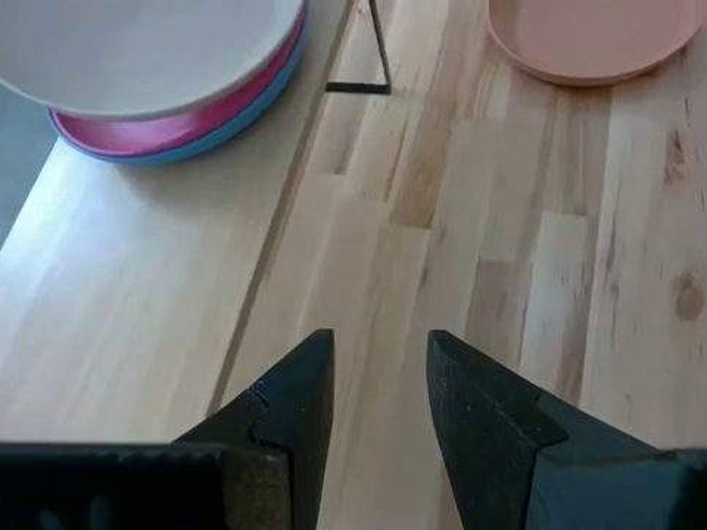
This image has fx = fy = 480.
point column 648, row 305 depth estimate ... 359 mm
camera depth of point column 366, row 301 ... 411 mm
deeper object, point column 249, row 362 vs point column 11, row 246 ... Point column 249, row 362
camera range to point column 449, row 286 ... 400 mm
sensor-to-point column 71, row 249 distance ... 313 mm
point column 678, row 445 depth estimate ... 323 mm
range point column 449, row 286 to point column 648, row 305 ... 147 mm
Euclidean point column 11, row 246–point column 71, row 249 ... 53 mm
